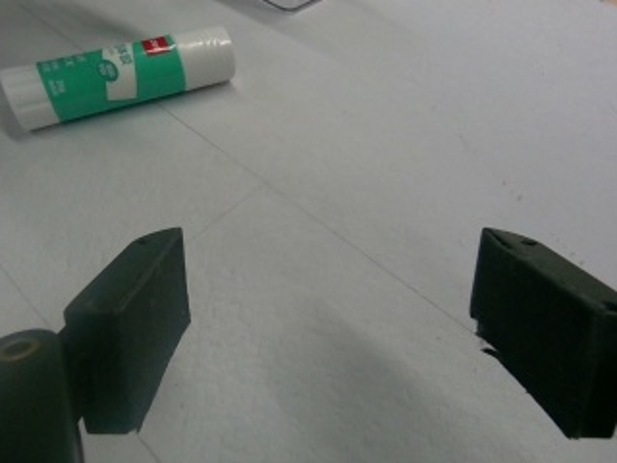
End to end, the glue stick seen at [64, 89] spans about 9.6 cm.
